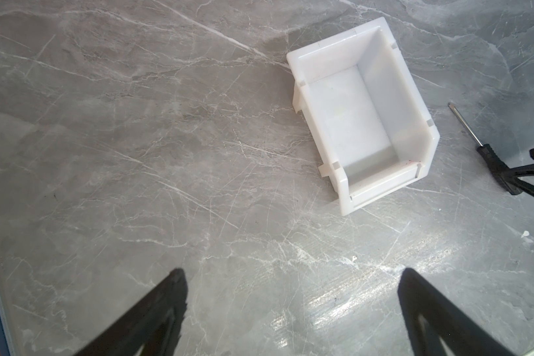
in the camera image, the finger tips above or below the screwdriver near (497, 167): below
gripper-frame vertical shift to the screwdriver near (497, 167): 6.3 cm down
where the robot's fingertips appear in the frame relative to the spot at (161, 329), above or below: above
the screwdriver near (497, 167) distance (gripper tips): 35.2 cm
